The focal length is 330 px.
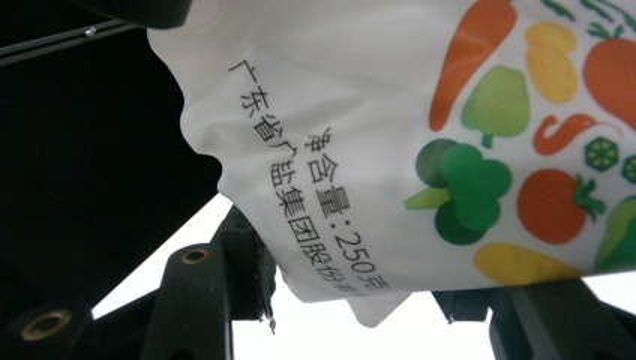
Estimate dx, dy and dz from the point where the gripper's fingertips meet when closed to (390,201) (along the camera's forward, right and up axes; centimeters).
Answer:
(-4.9, 0.5, 0.2)

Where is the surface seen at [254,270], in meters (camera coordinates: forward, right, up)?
(0.080, -0.015, -0.022)

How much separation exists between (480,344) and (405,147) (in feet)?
0.503

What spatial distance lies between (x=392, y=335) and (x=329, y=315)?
0.150 feet

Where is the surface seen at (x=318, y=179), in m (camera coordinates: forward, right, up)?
(0.069, 0.000, 0.000)

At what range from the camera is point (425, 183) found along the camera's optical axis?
0.060 m

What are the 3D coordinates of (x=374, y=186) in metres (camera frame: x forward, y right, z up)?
(0.064, 0.011, -0.001)

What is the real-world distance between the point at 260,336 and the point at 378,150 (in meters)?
0.203

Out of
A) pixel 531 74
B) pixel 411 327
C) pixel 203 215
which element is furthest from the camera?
pixel 203 215

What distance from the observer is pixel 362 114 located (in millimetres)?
65

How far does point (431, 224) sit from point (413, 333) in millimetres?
147

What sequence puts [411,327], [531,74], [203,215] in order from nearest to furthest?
[531,74], [411,327], [203,215]

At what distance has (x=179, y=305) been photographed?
0.060m

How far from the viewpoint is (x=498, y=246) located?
0.061 metres

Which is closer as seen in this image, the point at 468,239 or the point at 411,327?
the point at 468,239

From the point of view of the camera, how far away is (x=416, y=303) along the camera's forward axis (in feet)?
0.652

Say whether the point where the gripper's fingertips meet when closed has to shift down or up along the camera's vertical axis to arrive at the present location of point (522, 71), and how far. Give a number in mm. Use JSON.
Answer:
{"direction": "up", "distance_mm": 24}

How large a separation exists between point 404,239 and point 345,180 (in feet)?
0.054

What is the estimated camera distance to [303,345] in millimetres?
204

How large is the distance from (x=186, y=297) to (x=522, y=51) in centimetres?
7.4

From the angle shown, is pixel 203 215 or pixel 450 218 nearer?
pixel 450 218

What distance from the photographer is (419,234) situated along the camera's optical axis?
0.064 metres

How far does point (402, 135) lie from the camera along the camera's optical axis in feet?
0.202

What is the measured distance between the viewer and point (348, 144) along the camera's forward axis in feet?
0.217

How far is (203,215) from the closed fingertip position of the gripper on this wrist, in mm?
363

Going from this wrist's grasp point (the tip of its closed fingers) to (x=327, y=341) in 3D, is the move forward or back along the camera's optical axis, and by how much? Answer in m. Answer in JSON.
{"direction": "forward", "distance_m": 0.088}

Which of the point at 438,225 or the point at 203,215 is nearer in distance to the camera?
the point at 438,225
